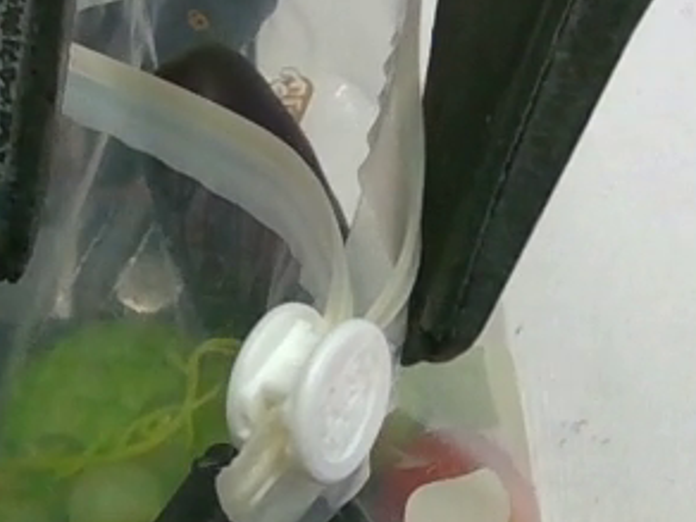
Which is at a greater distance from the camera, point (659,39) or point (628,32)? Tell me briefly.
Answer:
It's point (659,39).
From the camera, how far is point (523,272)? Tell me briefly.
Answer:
Close to 50.3 cm.
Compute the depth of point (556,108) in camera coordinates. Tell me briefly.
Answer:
Somewhere near 10.6 cm.
